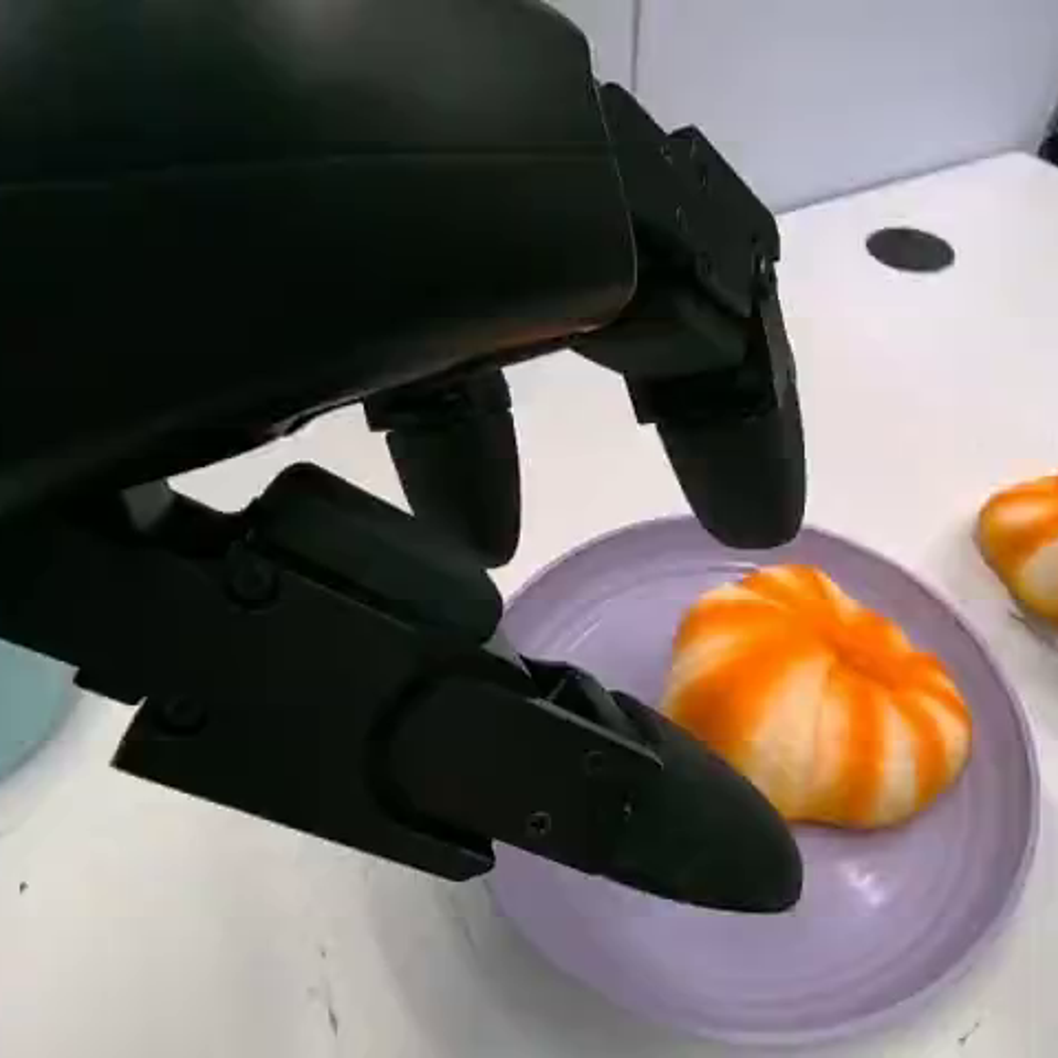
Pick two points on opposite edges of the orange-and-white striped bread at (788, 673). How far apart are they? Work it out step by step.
True span ≈ 10.6 cm
Endpoints: (702, 598), (933, 801)
Apparent span = sqrt((933 - 702)^2 + (801 - 598)^2) = 308 px
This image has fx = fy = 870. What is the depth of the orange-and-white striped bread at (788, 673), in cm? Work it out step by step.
Distance from the camera = focal length * true span / apparent span = 870 * 10.6 / 308 = 29.9 cm
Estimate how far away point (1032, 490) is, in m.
0.387
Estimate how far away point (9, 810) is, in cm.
30.3
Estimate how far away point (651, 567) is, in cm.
37.2
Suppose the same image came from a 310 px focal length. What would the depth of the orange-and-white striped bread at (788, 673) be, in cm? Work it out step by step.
Distance from the camera = focal length * true span / apparent span = 310 * 10.6 / 308 = 10.7 cm
